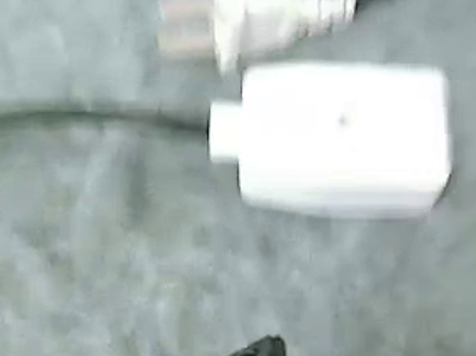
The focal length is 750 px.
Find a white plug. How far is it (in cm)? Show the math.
Pixel: (329, 139)
Edge pixels: (209, 140), (448, 140)
Size in pixels = 448 - 209 = 239 px
Physical size ~ 5.6 cm
Depth = focal length * physical size / size in pixels = 750 * 5.6 / 239 = 17.6 cm
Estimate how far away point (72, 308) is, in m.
0.177
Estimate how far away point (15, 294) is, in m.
0.177
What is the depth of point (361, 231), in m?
0.190
